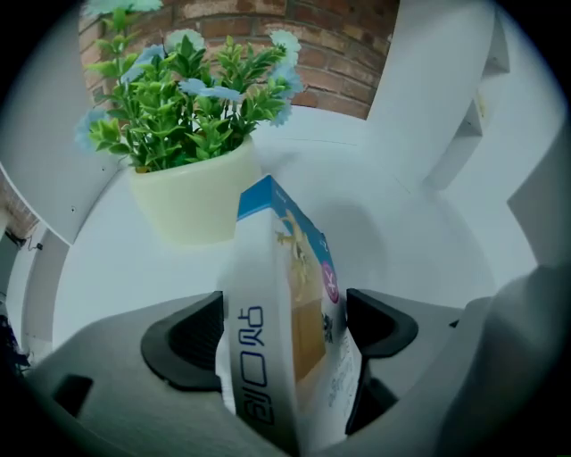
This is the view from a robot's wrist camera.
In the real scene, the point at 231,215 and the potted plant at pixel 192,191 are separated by 3.7 cm, point to point.
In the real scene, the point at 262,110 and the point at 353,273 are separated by 16.3 cm, point to point.
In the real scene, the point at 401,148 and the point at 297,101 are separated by 28.9 cm, point to point.
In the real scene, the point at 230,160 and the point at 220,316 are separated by 9.7 cm, point to point.
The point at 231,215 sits 10.4 cm from the camera.
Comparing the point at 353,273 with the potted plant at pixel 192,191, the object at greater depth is the point at 353,273.
